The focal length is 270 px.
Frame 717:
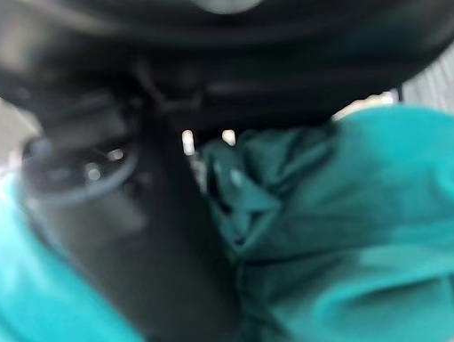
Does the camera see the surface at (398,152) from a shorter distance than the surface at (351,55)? No
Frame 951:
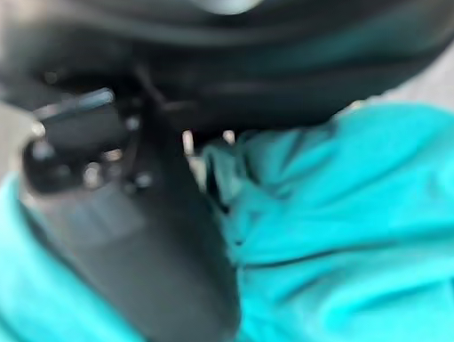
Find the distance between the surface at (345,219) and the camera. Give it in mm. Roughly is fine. 91
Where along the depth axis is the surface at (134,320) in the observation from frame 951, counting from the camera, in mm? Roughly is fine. 73
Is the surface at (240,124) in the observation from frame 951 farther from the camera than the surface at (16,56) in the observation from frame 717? Yes
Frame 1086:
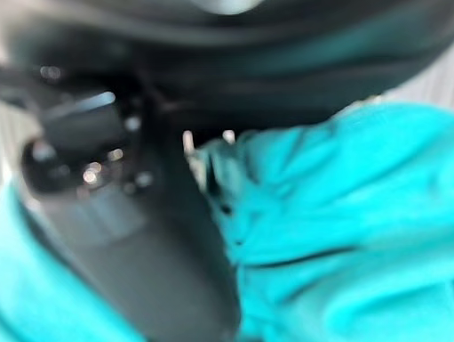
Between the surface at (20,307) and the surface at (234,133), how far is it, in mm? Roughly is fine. 92
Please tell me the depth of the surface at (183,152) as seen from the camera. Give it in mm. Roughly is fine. 79
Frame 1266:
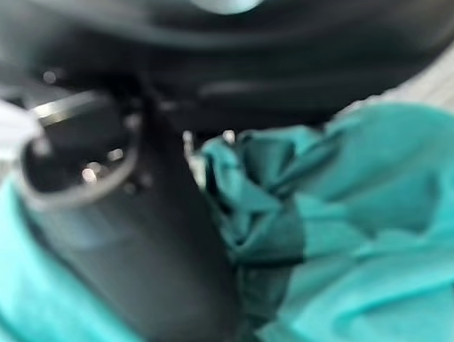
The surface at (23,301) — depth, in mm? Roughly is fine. 87
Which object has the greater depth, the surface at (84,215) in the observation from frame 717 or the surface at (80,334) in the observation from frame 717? surface at (80,334) in the observation from frame 717
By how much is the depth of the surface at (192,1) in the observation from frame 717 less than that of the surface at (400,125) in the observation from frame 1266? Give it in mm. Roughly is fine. 59
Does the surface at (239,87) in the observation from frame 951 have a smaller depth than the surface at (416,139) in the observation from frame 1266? Yes
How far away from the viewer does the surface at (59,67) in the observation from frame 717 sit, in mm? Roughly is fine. 69
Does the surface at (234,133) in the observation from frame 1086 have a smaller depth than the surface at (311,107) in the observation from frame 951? No
